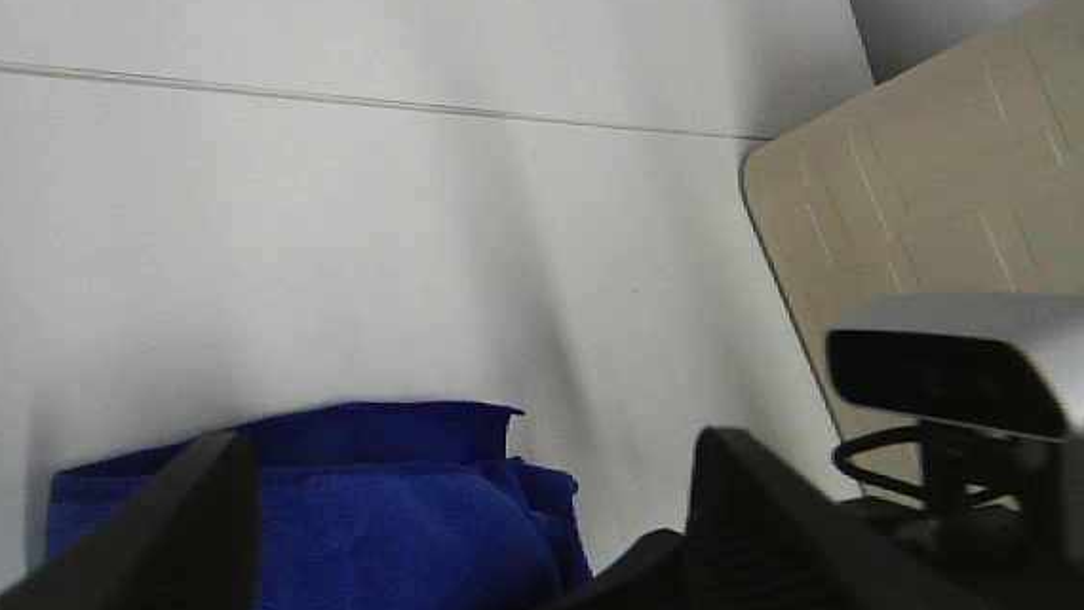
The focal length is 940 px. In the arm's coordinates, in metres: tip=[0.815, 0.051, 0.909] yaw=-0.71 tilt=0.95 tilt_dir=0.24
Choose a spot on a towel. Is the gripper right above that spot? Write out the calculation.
Towel: pixel (364, 580)
Spot straight below the gripper: (21, 554)
Offset right in the picture ≈ 0.073 m
Offset up in the picture ≈ -0.006 m
Picture right, in the arm's axes = (cos(yaw), sin(yaw)) = (cos(-0.71), sin(-0.71)) = (0.758, -0.652)
Picture up, in the arm's axes = (-sin(yaw), cos(yaw)) = (0.652, 0.758)
Move = offset right * picture right + offset up * picture up = 0.073 * (0.758, -0.652) + (-0.006) * (0.652, 0.758) = (0.051, -0.052) m
Goal = tip + move = (0.815, 0.051) + (0.051, -0.052) = (0.866, -0.001) m
Length of the move = sqrt(0.051^2 + (-0.052)^2) = 0.073 m
Lined up (within 0.02 m)? 0.073 >= 0.02, so no
